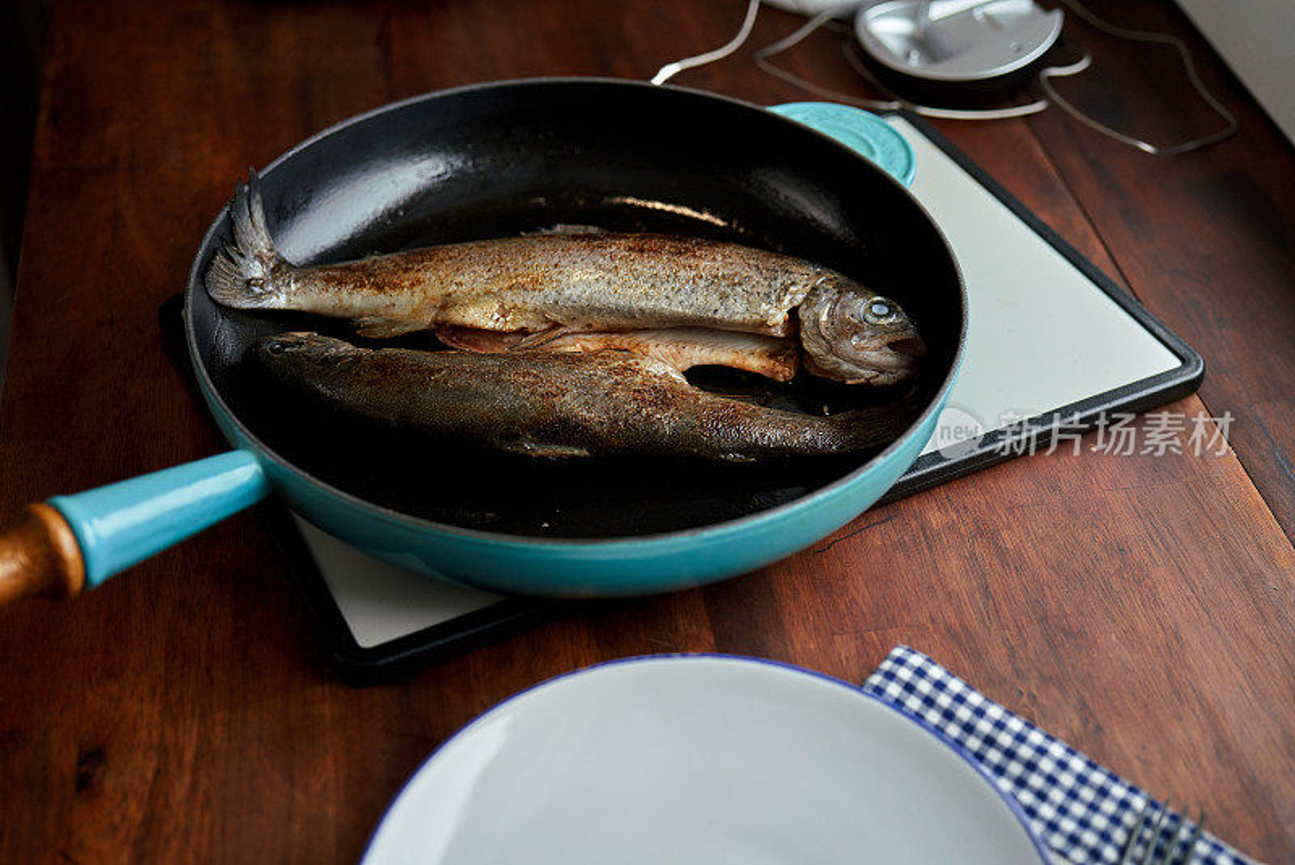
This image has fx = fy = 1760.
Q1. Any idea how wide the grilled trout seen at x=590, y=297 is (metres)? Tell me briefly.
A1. Probably around 0.043 m.

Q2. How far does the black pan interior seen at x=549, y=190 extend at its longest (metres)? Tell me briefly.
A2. My estimate is 0.312 m.

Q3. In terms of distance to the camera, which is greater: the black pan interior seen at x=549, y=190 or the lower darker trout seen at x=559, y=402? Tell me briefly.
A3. That would be the black pan interior.

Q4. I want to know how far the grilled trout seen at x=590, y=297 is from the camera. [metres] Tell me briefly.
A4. Approximately 0.673 m.

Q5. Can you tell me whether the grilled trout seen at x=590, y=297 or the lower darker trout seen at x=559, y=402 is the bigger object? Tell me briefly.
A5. I think the grilled trout.

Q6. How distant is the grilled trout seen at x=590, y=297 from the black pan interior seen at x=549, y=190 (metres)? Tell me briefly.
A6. Close to 0.099 m.

